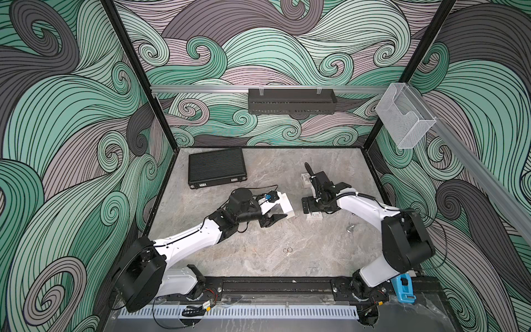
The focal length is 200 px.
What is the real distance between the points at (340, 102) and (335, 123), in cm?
13.5
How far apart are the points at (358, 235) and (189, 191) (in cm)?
82.7
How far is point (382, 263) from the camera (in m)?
0.543
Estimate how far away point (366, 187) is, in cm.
105.5
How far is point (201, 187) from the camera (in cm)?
104.0
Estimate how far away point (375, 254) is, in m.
0.833
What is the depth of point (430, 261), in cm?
80.6
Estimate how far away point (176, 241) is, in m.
0.479
